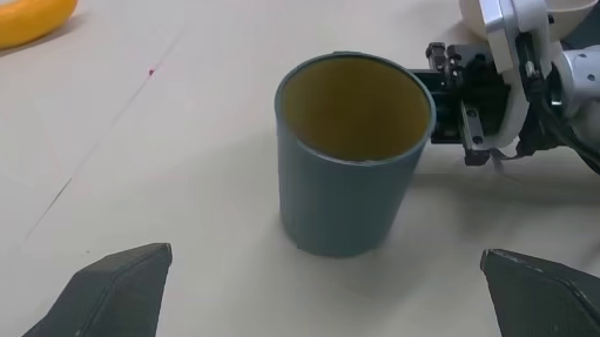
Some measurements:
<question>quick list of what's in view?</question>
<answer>blue-grey cup, robot gripper/arm, white bowl-like item, orange-yellow curved object, white table</answer>
<question>Does the object at (349, 172) stretch wider than 0.04 metres? True or false?</question>
<answer>true</answer>
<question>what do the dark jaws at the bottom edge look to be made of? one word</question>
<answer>plastic</answer>
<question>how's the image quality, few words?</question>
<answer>evenly lit, slightly soft</answer>
